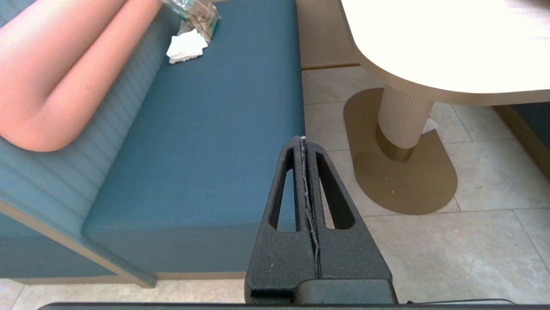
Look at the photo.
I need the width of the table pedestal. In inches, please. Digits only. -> 15.7
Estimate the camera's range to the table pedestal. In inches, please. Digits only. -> 44.7
